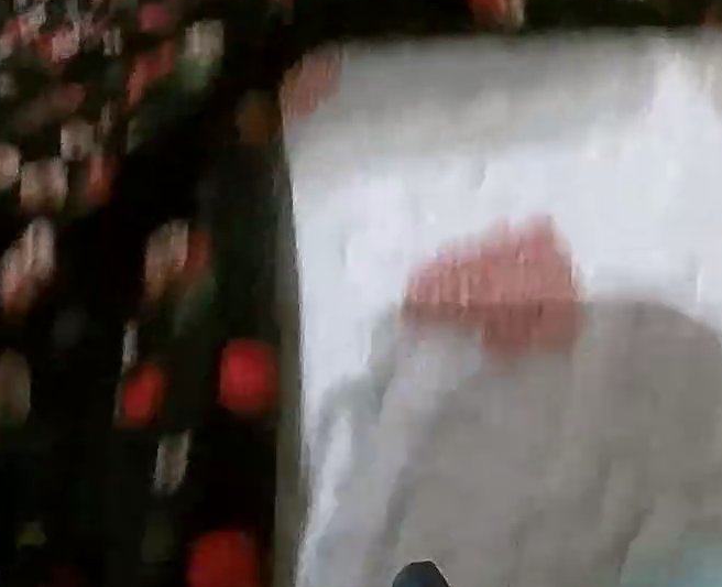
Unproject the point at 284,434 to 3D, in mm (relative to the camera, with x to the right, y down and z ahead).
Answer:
(-17, 32, 149)

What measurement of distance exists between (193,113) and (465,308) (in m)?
0.106

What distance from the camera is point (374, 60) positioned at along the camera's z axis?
230 mm

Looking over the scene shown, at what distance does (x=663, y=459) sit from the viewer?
0.138 meters

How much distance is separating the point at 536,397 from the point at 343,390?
44mm

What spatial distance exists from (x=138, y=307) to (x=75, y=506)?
5.6 centimetres

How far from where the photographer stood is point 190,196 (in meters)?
0.191

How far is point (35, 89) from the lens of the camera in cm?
23.9

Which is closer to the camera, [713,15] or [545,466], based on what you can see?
[545,466]

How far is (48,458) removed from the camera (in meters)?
0.142

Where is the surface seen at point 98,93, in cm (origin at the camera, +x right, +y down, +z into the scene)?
(-9.2, -7.6, 22.9)

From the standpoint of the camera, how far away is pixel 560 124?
7.93 inches

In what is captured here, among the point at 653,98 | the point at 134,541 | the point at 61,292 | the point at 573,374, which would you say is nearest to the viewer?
the point at 134,541

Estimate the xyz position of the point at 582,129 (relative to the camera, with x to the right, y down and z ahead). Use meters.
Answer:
(0.070, -0.052, 0.200)

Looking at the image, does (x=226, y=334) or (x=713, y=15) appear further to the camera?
(x=713, y=15)

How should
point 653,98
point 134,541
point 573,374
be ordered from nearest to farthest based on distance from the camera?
point 134,541
point 573,374
point 653,98

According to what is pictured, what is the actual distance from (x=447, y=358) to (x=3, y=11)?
29.7 centimetres

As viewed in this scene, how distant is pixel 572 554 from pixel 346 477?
0.170 ft

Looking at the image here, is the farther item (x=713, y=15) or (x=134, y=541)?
(x=713, y=15)

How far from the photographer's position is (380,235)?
7.13 inches

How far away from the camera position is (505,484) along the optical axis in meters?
0.139

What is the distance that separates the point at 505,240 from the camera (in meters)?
0.176

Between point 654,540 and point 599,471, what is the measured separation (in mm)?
20
